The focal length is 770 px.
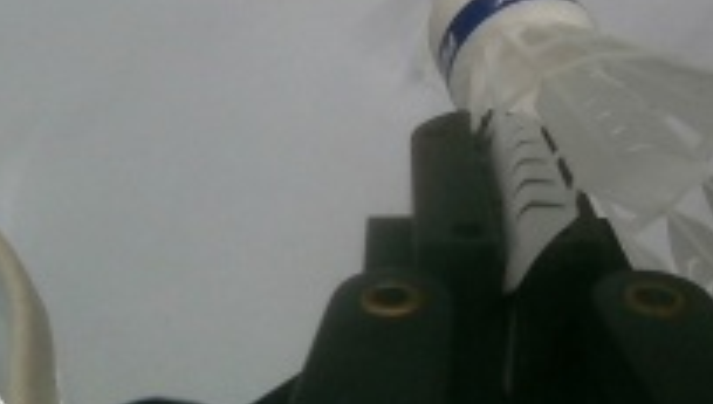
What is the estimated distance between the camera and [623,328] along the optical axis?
0.066 metres

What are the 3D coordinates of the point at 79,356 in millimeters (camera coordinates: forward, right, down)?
(318, -110, 61)

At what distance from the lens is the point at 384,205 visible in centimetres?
37.2

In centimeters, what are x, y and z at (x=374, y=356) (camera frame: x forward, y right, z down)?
(6.5, 0.2, 1.3)

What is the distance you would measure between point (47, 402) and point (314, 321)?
229mm

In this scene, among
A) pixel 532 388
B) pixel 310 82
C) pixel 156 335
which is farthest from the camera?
pixel 310 82

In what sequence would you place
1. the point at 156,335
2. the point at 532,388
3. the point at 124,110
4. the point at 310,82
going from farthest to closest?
the point at 310,82 → the point at 124,110 → the point at 156,335 → the point at 532,388

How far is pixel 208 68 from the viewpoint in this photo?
369 mm

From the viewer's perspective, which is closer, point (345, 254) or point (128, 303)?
point (128, 303)

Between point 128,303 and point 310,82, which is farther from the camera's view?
point 310,82

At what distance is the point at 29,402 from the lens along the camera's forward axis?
0.383ft

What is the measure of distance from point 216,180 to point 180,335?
70mm

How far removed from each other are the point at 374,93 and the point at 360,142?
2.9 centimetres

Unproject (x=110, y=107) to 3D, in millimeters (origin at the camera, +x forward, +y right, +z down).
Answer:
(351, -111, -44)

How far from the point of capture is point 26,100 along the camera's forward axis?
0.342 metres

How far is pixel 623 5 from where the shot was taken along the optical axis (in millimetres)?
451

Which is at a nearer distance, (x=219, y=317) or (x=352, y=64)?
(x=219, y=317)

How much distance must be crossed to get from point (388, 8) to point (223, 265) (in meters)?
0.164

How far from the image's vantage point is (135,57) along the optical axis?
1.184 feet

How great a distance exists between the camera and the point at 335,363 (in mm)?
65

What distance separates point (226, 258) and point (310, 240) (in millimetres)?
39

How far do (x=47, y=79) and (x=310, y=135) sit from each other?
0.121 meters

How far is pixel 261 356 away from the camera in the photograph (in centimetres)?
33.7
